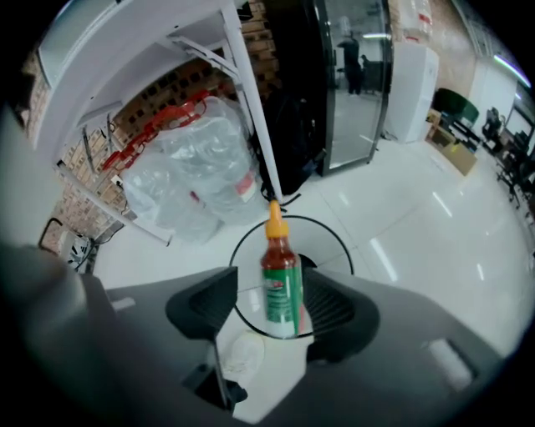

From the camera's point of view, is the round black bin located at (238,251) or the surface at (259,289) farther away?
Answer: the round black bin located at (238,251)
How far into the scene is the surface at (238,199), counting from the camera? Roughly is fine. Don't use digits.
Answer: forty-five centimetres
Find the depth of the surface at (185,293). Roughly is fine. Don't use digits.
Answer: five centimetres
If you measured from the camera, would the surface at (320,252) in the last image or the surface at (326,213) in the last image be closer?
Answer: the surface at (320,252) in the last image
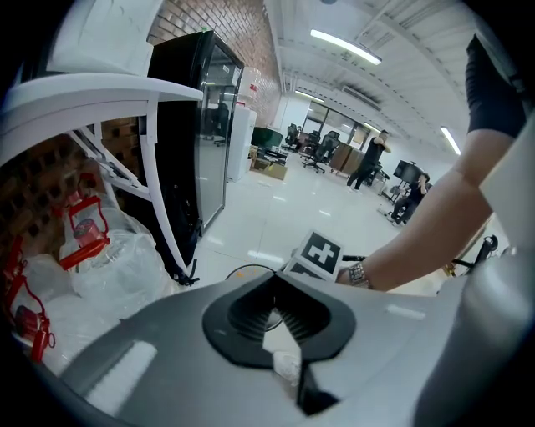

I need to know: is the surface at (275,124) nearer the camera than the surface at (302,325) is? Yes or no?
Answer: no
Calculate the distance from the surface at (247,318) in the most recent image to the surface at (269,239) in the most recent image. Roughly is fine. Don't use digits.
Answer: eighty-eight centimetres
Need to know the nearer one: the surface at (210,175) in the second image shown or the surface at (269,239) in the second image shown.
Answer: the surface at (210,175) in the second image shown
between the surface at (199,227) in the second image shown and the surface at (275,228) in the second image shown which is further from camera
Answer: the surface at (275,228) in the second image shown
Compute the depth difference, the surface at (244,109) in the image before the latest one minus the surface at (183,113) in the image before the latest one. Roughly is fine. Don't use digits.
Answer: twenty-six centimetres
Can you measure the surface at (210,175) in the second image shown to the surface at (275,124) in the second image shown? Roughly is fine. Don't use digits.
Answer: four hundred seventy-six centimetres
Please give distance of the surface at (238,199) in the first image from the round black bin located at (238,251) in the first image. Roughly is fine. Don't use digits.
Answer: twenty-four centimetres
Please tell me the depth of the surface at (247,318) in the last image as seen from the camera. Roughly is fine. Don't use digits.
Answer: seven centimetres
